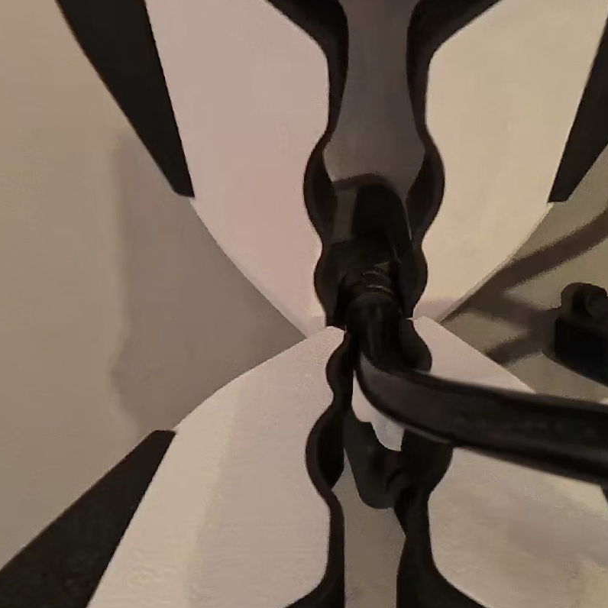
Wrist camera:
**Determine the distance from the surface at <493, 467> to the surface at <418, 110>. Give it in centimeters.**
roughly 6.1 cm

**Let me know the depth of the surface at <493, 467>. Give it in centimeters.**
roughly 8.4 cm

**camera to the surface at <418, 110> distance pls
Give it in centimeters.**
roughly 10.8 cm

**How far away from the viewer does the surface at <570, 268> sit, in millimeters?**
roughly 217 mm

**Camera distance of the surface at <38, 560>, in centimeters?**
roughly 7.6 cm

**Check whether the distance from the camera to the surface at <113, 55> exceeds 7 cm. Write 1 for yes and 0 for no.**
1

